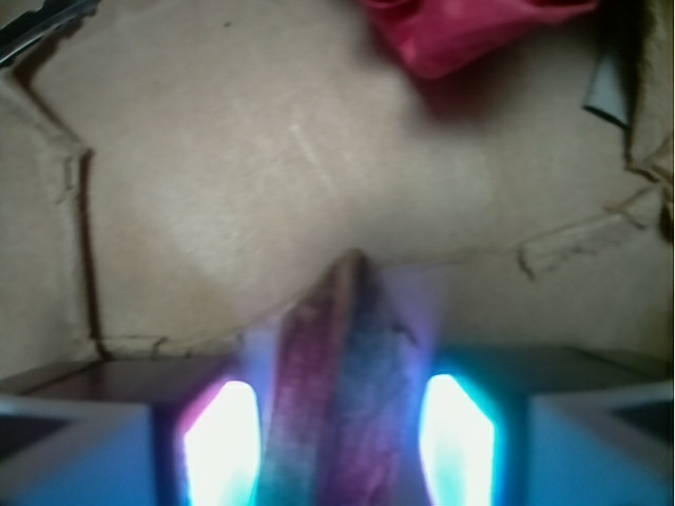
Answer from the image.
Prompt: How far off is pixel (226, 257) from whoever took this picture?
Response: 66 mm

Prompt: If I'm looking through this camera, how far away is pixel (379, 245)?
Response: 64 mm

Prompt: Where along the depth axis is pixel (44, 97), counting from the camera?
Response: 67 mm

